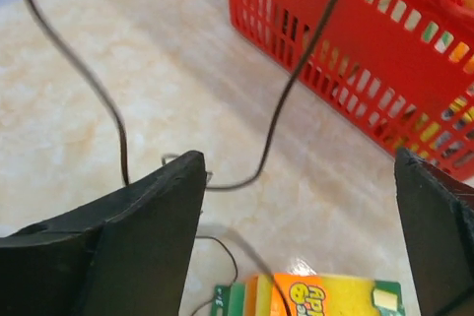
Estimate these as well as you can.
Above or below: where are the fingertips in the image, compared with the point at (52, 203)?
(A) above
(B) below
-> (A) above
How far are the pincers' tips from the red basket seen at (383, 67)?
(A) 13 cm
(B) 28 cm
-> (B) 28 cm
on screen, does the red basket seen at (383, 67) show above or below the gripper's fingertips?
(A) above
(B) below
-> (A) above
